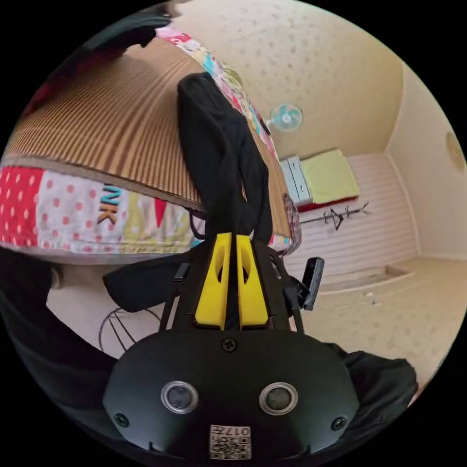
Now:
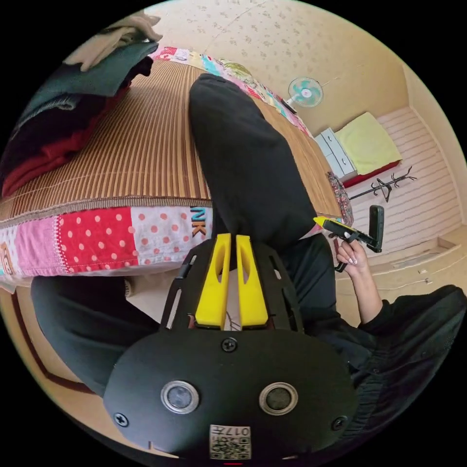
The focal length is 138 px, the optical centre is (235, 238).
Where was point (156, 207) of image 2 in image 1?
[67, 175]
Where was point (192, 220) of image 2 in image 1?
[102, 201]
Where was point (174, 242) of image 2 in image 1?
[75, 227]
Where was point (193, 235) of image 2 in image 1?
[98, 222]
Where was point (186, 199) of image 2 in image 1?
[101, 173]
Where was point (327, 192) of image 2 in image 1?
[279, 212]
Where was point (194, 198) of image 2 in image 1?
[111, 174]
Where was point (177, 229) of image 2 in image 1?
[80, 209]
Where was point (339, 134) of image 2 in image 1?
[304, 164]
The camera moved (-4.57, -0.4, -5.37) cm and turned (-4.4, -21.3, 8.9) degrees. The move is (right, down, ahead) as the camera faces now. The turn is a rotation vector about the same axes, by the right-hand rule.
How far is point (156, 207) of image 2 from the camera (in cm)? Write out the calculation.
Match in image 1: (67, 175)
Lens distortion: too large to triangulate
Depth ~ 18.1 cm
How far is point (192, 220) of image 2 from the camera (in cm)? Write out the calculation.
Match in image 1: (102, 201)
Lens distortion: too large to triangulate
Depth ~ 21.8 cm
